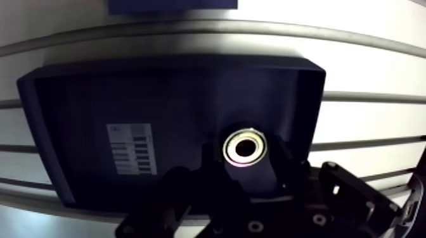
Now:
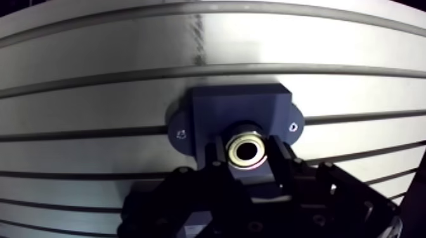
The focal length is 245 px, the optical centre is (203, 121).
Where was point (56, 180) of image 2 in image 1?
out of view
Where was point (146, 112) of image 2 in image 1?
out of view
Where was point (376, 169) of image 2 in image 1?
[393, 77]
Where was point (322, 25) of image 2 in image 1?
out of view
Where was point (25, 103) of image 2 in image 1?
out of view
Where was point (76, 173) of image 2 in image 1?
out of view
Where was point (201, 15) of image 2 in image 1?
out of view
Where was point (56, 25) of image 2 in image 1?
out of view
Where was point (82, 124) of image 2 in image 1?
out of view
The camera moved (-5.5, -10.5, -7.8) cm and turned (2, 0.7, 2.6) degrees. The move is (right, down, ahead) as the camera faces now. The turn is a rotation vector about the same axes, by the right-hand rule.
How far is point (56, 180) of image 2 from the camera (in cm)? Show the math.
In image 1: out of view, so can't triangulate
Depth by eye ≈ 22.9 cm
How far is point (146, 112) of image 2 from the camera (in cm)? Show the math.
In image 1: out of view, so can't triangulate
Depth by eye ≈ 20.0 cm
